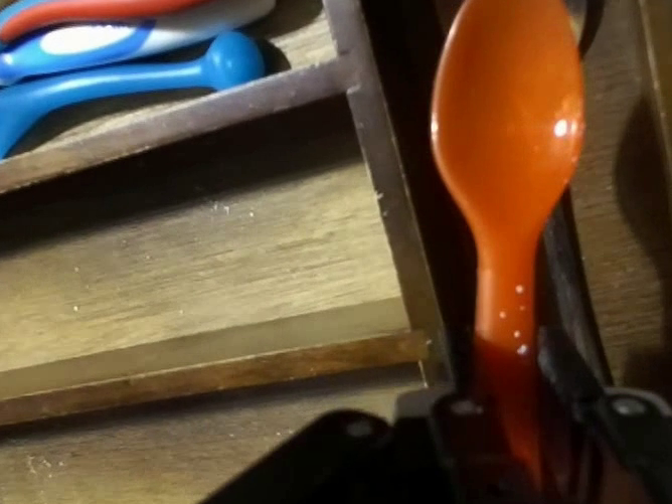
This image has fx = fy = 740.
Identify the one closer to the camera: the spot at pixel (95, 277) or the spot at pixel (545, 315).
spot at pixel (545, 315)
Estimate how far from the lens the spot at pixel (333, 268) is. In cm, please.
24.1
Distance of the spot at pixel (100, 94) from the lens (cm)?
24.2
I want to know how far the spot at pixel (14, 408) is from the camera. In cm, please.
24.0
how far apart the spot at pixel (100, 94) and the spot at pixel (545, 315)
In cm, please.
15.7
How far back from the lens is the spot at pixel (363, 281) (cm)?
23.8
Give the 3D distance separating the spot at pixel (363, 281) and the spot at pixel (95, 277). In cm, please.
10.2
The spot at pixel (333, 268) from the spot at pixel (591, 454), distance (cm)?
12.9
